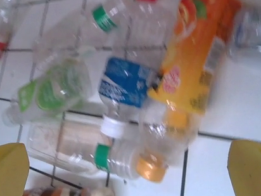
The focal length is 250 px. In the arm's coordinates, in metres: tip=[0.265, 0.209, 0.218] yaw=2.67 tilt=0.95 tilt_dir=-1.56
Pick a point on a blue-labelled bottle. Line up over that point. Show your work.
Blue-labelled bottle: at (125, 81)
Spot straight below the gripper: (235, 151)
Error right in the picture ≈ -0.089 m
Error up in the picture ≈ 0.074 m
Picture right, in the arm's axes = (cos(yaw), sin(yaw)) = (cos(2.67), sin(2.67)) = (-0.891, 0.454)
Picture up, in the arm's axes = (-sin(yaw), cos(yaw)) = (-0.454, -0.891)
Move = error right * picture right + error up * picture up = -0.089 * (-0.891, 0.454) + 0.074 * (-0.454, -0.891) = (0.046, -0.106) m
Target = tip + move = (0.265, 0.209) + (0.046, -0.106) = (0.311, 0.103) m
Distance to move = sqrt(0.046^2 + (-0.106)^2) = 0.116 m
Lined up already (within 0.02 m)? 0.116 >= 0.02, so no
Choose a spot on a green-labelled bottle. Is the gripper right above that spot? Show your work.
Green-labelled bottle: at (56, 88)
Spot straight below the gripper: (235, 151)
Error right in the picture ≈ -0.205 m
Error up in the picture ≈ 0.084 m
Picture right, in the arm's axes = (cos(yaw), sin(yaw)) = (cos(2.67), sin(2.67)) = (-0.891, 0.454)
Picture up, in the arm's axes = (-sin(yaw), cos(yaw)) = (-0.454, -0.891)
Move = error right * picture right + error up * picture up = -0.205 * (-0.891, 0.454) + 0.084 * (-0.454, -0.891) = (0.145, -0.168) m
Target = tip + move = (0.265, 0.209) + (0.145, -0.168) = (0.410, 0.041) m
Distance to move = sqrt(0.145^2 + (-0.168)^2) = 0.222 m
Lined up (within 0.02 m)? 0.222 >= 0.02, so no
